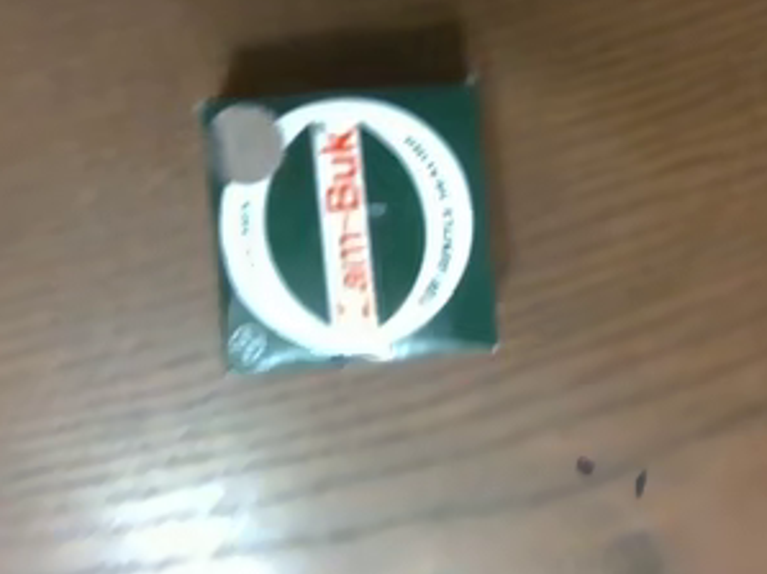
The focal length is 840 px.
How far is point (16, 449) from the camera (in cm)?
21.6
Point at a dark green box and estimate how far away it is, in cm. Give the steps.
Location: (350, 208)
Edges: (217, 237), (485, 214)
Size in the image = √((485 - 217)² + (237 - 214)²) = 269 px
Physical size ≈ 6.0 cm
Distance from the camera = focal length × physical size / size in the image = 840 × 6.0 / 269 = 18.7 cm
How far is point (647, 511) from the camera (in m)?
0.221
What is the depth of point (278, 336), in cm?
18.5
